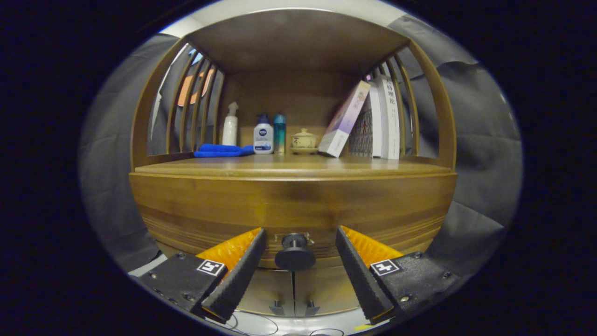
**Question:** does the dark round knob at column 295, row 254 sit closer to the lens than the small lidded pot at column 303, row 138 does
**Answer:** Yep.

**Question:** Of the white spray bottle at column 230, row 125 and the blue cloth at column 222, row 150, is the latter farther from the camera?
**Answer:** Nope.

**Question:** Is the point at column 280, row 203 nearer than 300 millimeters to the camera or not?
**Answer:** Yep.

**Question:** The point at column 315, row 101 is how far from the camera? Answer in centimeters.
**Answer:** 46.8 centimeters.

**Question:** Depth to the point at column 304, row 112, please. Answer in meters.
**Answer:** 0.470 meters.

